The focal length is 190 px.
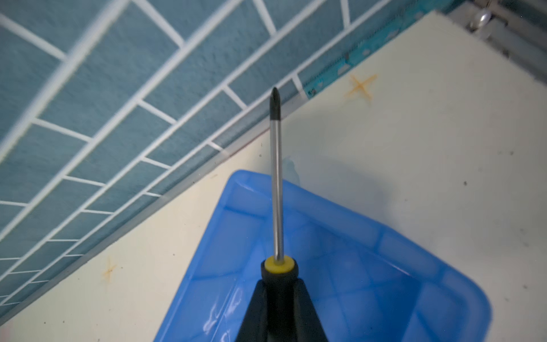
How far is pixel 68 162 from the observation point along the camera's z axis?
0.191m

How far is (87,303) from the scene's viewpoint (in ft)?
0.904

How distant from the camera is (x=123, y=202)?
0.903 ft

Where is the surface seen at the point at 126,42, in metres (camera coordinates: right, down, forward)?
(-0.102, -0.085, 0.132)

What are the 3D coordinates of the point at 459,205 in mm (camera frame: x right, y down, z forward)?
(120, 19, 123)

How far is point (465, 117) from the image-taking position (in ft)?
0.443

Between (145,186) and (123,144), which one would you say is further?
(145,186)

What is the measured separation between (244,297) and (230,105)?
0.172 metres

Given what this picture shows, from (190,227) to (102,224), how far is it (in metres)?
0.185

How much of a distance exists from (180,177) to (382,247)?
0.263 m

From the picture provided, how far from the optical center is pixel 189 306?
12.9 centimetres

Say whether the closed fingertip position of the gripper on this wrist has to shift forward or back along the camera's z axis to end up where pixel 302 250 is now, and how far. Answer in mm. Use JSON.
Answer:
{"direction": "forward", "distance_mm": 60}

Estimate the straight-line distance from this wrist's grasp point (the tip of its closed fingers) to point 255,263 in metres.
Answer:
0.077

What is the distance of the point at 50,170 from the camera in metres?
0.191

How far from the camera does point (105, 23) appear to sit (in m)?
0.121

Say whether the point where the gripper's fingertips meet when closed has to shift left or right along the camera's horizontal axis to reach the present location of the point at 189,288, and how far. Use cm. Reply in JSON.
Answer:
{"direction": "left", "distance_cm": 5.6}

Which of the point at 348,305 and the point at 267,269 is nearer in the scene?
the point at 267,269

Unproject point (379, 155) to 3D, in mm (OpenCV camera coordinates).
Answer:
(83, -14, 152)

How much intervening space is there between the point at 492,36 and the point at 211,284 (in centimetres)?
29.3

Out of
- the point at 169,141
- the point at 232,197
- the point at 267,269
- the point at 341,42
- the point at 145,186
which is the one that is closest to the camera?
the point at 267,269

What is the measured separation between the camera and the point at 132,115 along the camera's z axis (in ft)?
0.576

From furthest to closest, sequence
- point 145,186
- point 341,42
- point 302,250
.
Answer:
1. point 145,186
2. point 341,42
3. point 302,250

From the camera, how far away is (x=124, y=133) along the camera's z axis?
187 millimetres

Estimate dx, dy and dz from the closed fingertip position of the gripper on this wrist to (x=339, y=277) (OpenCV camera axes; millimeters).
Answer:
(47, 20, 45)

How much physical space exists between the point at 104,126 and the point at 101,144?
2.5 cm

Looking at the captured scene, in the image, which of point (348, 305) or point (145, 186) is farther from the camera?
point (145, 186)

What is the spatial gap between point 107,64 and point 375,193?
21.6 cm
